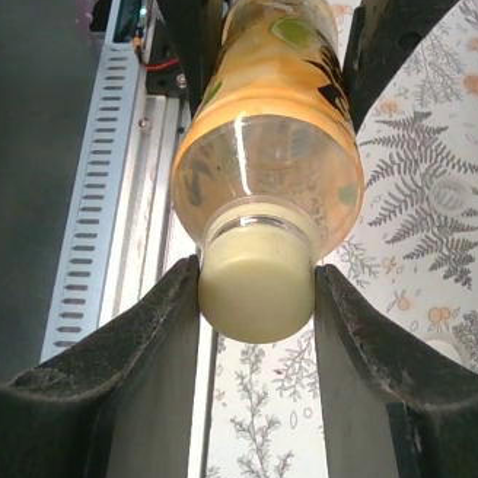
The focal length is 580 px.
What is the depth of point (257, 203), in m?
0.154
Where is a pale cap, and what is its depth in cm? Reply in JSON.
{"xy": [257, 287], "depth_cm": 13.6}
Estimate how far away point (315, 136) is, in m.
0.164
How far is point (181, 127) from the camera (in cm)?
51.1
